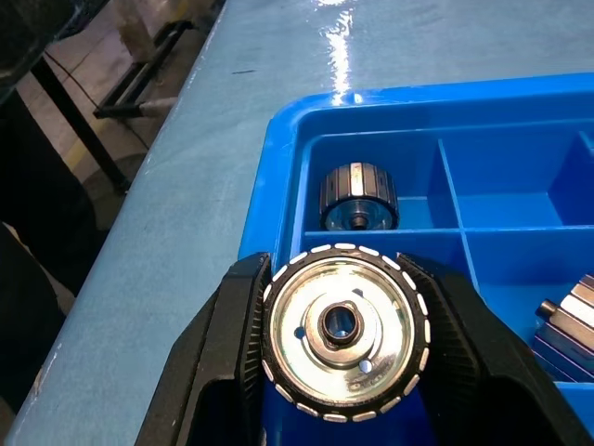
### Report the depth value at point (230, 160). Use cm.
The camera is separated from point (230, 160) by 23.7cm.

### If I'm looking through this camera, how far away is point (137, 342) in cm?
The picture puts point (137, 342) at a depth of 16.5cm.

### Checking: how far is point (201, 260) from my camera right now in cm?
From where the picture was taken, point (201, 260) is about 18.8cm away.

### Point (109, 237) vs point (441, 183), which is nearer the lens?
Looking at point (109, 237) and point (441, 183), what sits nearer the lens is point (441, 183).

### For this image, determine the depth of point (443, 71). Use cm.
Point (443, 71) lies at roughly 27.0cm from the camera.

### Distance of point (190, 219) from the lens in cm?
From the lens, point (190, 219) is about 20.8cm away.

